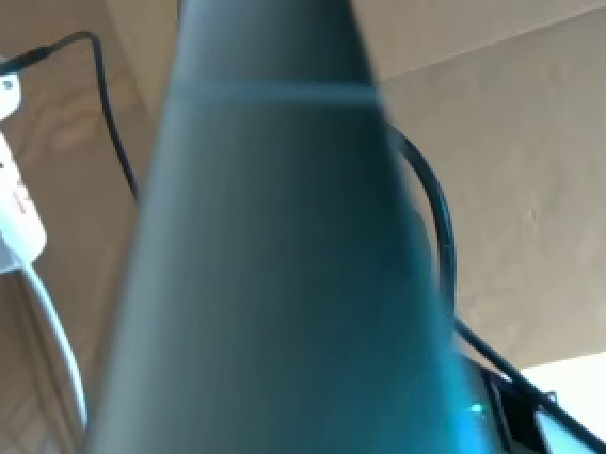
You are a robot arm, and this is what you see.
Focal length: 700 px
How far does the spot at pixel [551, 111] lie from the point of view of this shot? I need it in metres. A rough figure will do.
about 0.81 m
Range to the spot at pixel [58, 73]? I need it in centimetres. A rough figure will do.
about 67 cm
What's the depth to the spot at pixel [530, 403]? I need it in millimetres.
about 317 mm
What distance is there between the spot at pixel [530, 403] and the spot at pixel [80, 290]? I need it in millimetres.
about 403 mm
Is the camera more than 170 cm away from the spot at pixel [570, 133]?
no
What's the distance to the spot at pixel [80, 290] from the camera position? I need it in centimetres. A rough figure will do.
about 59 cm
